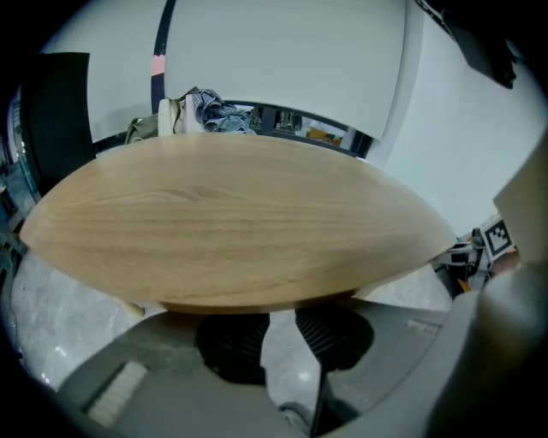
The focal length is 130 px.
pixel (241, 130) vs pixel (348, 122) closest ... pixel (241, 130)
farther from viewpoint pixel (282, 131) vs pixel (354, 122) ... pixel (282, 131)
lens-to-pixel (378, 139) distance ... 78.0 centimetres
distance from camera to pixel (352, 113) ... 68.1 centimetres
